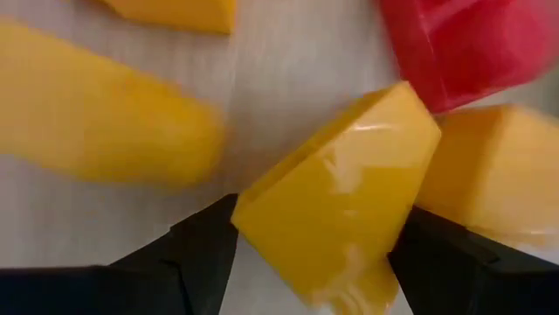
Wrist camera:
I'd like the distance from the camera to the yellow block at [335, 192]. Use cm. Answer in JSON.
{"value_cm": 7.4}
Relative to my fingertips, how far to the side is the yellow block at [335, 192] (cm)? Answer in JSON. Count right as positive.
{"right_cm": 0.4}
wrist cam: the yellow block at [335, 192] above or below the jaws' center line, how far
Use cm. Answer in JSON. Count up as positive.
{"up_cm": 2.1}
